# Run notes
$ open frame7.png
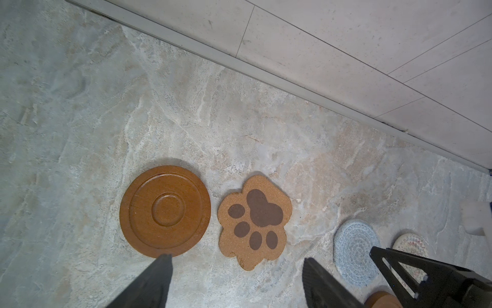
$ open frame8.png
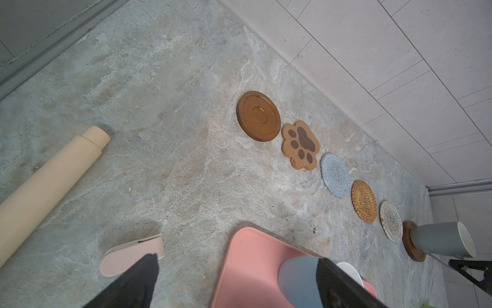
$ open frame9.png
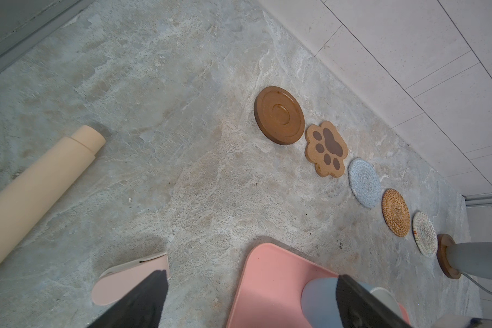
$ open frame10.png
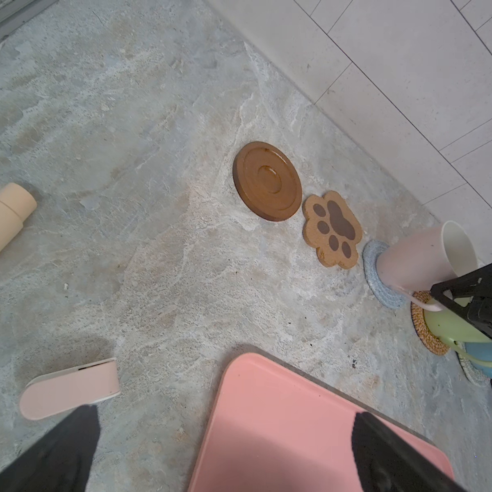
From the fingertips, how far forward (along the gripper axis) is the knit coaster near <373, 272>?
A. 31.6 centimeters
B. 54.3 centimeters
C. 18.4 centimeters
A
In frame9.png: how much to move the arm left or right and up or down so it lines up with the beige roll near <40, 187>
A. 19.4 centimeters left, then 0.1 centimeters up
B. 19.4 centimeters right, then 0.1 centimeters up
A
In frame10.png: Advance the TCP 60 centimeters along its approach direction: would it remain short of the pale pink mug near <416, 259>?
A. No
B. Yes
A
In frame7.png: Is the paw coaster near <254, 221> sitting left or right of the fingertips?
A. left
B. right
B
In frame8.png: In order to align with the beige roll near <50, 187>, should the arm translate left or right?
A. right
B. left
B
